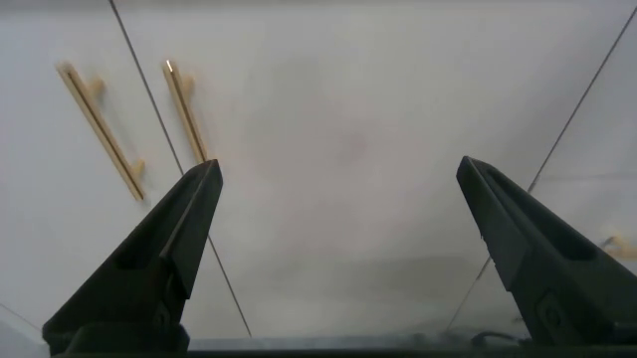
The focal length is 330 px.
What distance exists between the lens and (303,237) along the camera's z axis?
450mm

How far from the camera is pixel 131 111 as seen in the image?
12.08 inches

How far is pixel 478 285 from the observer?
0.56 m

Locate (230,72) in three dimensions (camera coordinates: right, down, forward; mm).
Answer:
(-75, -97, 281)

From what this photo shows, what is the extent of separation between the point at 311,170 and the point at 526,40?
0.757 feet

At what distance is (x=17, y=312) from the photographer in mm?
581

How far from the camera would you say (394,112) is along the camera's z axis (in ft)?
1.02

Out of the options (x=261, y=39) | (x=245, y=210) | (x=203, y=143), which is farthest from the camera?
(x=245, y=210)

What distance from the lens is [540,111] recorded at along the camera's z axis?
31.6 centimetres

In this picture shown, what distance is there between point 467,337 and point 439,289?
27.1 centimetres

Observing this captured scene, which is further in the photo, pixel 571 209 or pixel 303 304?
pixel 303 304

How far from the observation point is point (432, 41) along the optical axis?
0.870ft

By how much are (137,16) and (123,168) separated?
147 mm

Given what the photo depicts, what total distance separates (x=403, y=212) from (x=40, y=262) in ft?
1.74

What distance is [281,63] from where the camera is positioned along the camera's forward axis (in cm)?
27.6

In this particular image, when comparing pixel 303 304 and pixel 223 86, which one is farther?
pixel 303 304

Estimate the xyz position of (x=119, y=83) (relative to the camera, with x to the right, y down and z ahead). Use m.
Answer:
(-0.175, -0.090, 0.286)

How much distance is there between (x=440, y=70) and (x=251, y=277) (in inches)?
16.17

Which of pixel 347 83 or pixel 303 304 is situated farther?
pixel 303 304

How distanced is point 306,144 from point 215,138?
0.09 metres

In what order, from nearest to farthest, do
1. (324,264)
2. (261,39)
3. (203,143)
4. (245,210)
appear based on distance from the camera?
(261,39) < (203,143) < (245,210) < (324,264)

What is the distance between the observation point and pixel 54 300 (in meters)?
0.56

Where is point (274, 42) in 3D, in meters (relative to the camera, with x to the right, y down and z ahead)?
(-0.035, -0.115, 0.263)
